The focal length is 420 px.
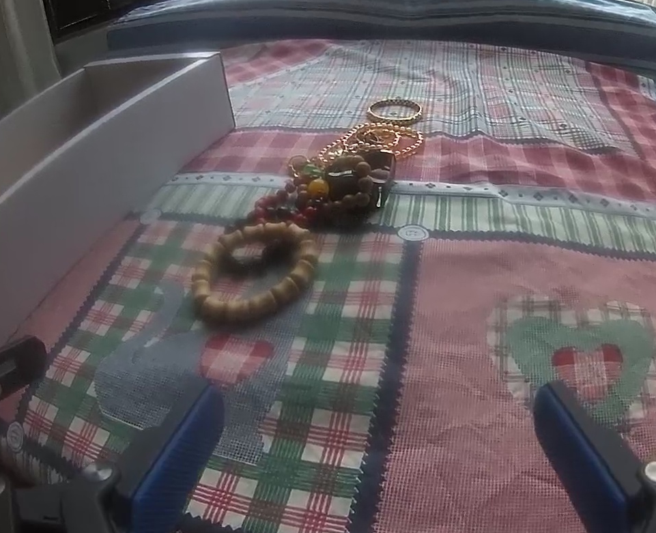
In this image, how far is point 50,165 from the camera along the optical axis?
282 millimetres

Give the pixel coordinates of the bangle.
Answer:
(394, 108)

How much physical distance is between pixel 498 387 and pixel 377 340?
0.077 m

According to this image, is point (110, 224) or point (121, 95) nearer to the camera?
point (110, 224)

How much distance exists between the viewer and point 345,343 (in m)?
0.249

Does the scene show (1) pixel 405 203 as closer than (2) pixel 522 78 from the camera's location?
Yes

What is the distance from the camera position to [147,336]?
26.8 centimetres

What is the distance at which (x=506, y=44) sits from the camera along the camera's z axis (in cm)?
59.0

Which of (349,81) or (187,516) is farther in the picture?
(349,81)

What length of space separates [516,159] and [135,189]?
1.214 feet

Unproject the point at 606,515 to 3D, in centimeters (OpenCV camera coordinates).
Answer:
(5.4, 5.1, 5.9)

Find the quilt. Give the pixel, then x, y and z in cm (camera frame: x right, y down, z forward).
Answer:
[521, 271], at (13.3, 0.4, 26.9)

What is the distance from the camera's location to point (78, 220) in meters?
0.324

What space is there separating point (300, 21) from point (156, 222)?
0.508 m

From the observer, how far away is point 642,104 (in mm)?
442

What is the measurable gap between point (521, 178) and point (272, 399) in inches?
10.87

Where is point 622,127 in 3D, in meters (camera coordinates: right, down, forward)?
(0.362, -0.175, 0.406)

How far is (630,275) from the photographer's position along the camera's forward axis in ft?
0.835

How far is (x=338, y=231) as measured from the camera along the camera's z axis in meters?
0.323
